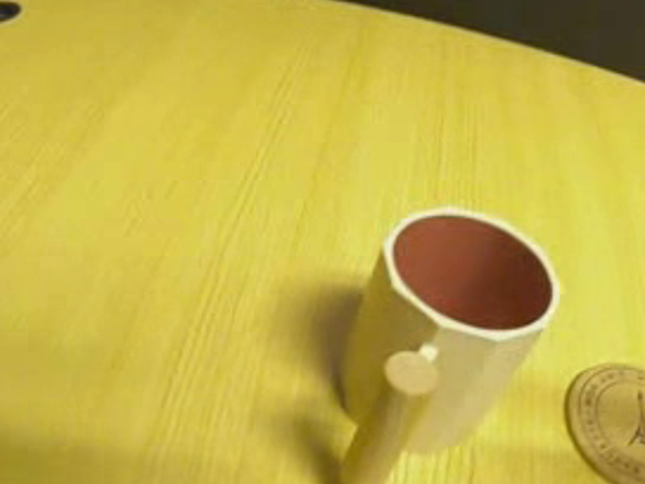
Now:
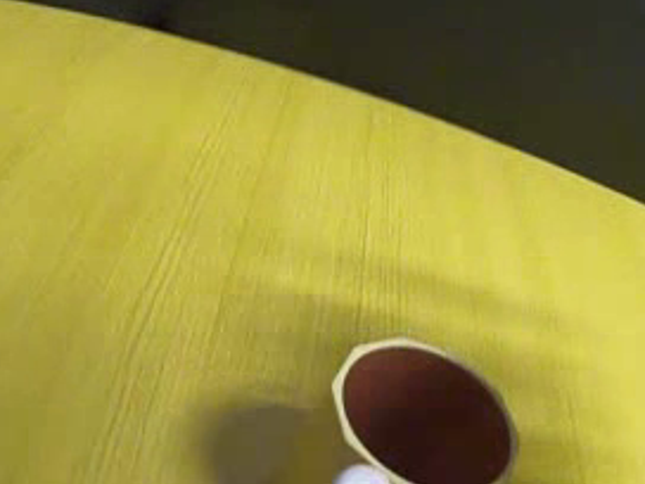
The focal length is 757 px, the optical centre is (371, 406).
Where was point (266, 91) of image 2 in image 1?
[342, 29]
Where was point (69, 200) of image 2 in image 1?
[163, 131]
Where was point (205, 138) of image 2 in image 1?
[285, 73]
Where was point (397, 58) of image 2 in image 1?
out of view
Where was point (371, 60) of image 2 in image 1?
out of view
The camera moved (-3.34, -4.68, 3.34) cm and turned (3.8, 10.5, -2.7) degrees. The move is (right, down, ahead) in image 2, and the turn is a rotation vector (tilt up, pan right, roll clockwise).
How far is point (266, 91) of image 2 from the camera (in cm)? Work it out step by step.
In image 1: (342, 29)
Lens distortion: too large to triangulate
Estimated depth ≈ 58.5 cm
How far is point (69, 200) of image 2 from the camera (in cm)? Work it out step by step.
In image 1: (163, 131)
Lens distortion: too large to triangulate
Estimated depth ≈ 41.1 cm
